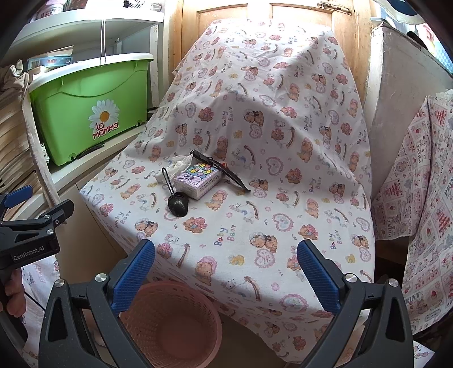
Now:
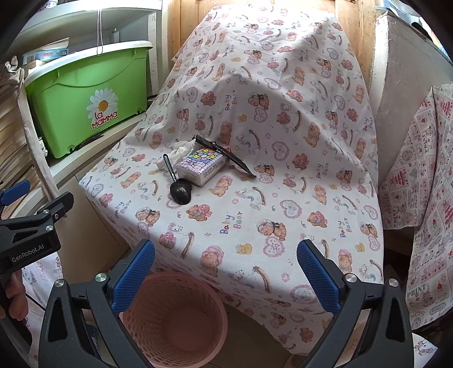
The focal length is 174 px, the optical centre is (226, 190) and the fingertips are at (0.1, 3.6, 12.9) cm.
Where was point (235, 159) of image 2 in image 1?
[230, 174]
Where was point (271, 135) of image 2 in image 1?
[266, 150]
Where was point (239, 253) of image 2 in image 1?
[232, 263]
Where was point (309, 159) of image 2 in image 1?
[302, 173]
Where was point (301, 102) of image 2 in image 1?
[295, 118]
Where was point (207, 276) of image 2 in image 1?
[201, 285]
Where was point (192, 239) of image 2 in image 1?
[188, 250]
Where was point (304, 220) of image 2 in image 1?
[295, 233]
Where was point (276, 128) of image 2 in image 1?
[270, 144]
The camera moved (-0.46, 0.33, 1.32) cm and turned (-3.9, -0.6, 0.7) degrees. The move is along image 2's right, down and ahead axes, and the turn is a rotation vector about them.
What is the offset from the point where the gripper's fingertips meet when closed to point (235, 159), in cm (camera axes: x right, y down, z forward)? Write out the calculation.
In image 1: (230, 174)
Lens distortion: small
With the camera's turn undone = (230, 174) rotated by (3.9, 0.6, -0.7) degrees = (232, 162)
Parallax in x = 232 - 235 = -3 px, too small to triangulate
Depth ≈ 28.5 cm
Right of the camera = (x - centre x) * depth / focal length = (235 - 226) * 28.5 / 174 = 1.5 cm
Down from the camera = (y - centre y) * depth / focal length = (159 - 190) * 28.5 / 174 = -5.1 cm
Offset = (right, down, depth) - fingertips = (1.5, -5.1, 28.5) - (0.1, 3.6, 12.9) = (1.4, -8.7, 15.6) cm
Is that point where the fingertips would close? no
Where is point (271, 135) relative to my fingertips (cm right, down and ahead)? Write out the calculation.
In image 1: (266, 150)
Lens distortion: small
With the camera's turn undone = (266, 150) rotated by (3.9, 0.6, -0.7) degrees = (268, 137)
Parallax in x = 268 - 271 = -3 px, too small to triangulate
Depth ≈ 29.5 cm
Right of the camera ≈ 8.2 cm
Down from the camera ≈ -10.0 cm
Offset = (right, down, depth) - fingertips = (8.2, -10.0, 29.5) - (0.1, 3.6, 12.9) = (8.1, -13.6, 16.6) cm
Is that point where the fingertips would close? no
